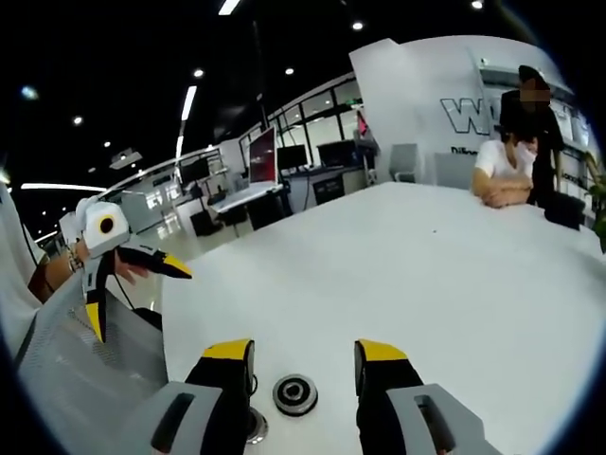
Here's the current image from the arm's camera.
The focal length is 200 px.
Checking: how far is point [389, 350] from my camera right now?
Roughly 0.08m.
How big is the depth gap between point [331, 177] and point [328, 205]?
Roughly 1.41m.
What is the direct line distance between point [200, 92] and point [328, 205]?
Roughly 3.36m.
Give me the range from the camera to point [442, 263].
Roughly 0.30m.
